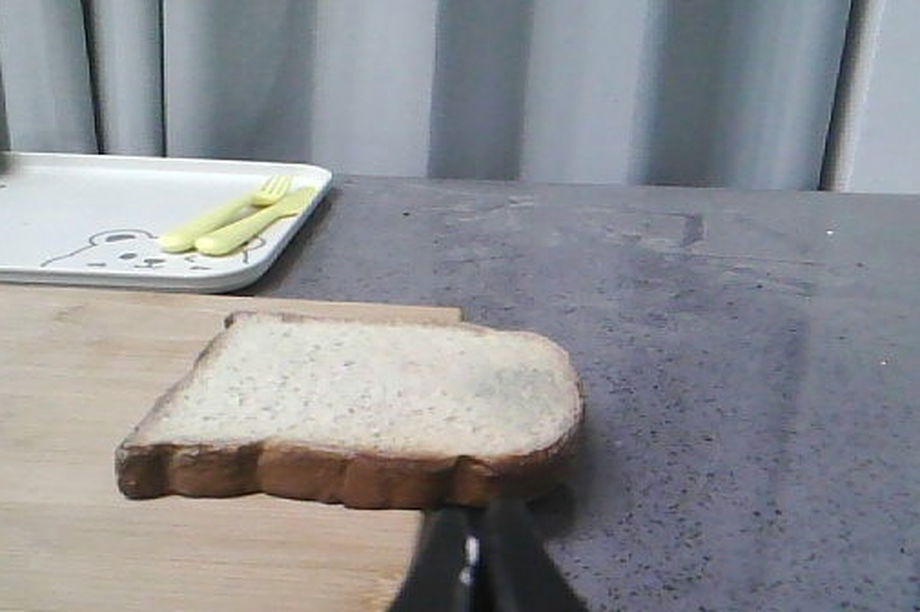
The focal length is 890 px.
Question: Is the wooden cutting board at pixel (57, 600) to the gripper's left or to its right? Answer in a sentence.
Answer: To bring the tool in line with the wooden cutting board at pixel (57, 600), nudge it left.

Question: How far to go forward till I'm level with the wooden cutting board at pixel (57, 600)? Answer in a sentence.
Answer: The wooden cutting board at pixel (57, 600) lies ahead of the gripper tips, along the gripper axis, by 8.9 centimeters.

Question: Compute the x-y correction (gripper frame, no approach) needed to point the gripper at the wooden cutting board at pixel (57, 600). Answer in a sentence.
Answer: The sideways and vertical offset from the gripper's axis to the wooden cutting board at pixel (57, 600) is 10.7 centimeters left and 7.2 centimeters down.

